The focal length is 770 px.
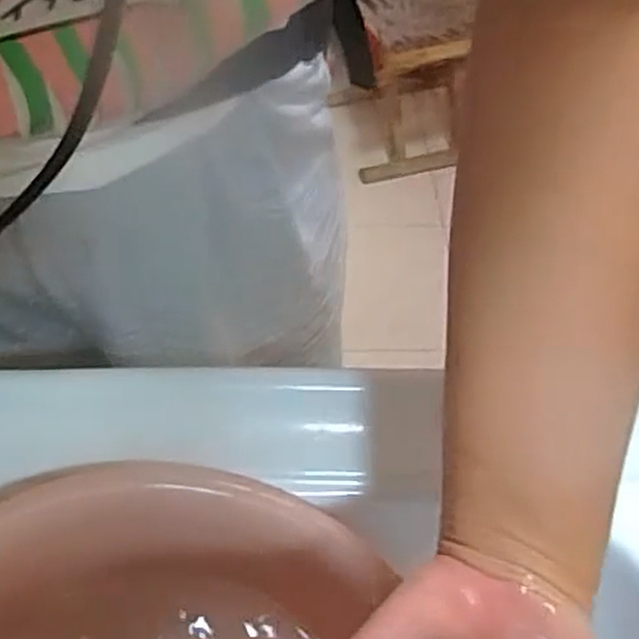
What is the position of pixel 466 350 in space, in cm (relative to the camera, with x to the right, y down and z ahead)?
(5.7, 1.4, 32.4)

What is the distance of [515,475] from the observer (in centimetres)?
30.9

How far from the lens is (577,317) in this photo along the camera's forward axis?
299mm

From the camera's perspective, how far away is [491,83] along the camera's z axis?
0.319m

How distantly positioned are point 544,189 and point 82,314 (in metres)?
0.249

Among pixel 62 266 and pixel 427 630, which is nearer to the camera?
pixel 427 630

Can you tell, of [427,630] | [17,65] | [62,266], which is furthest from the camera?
[62,266]

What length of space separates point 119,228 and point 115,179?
0.027 m

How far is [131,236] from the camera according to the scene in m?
0.376

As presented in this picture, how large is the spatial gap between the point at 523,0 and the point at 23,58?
7.05 inches

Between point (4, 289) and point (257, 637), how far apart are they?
249mm

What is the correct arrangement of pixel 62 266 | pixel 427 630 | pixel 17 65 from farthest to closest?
pixel 62 266 > pixel 427 630 > pixel 17 65

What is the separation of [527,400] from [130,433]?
0.253 m

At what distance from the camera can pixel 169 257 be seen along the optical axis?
0.395m

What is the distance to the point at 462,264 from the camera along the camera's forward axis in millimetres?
338

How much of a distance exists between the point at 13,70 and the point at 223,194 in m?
0.174

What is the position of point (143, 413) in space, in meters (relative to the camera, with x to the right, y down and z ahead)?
(-0.111, 0.060, 0.469)

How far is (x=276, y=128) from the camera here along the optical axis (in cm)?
41.7

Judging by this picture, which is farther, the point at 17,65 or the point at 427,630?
the point at 427,630

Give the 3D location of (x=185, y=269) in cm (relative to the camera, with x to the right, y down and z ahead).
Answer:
(-7.2, -2.5, 40.4)

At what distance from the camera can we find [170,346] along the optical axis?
46.5 cm

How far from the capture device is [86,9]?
231mm
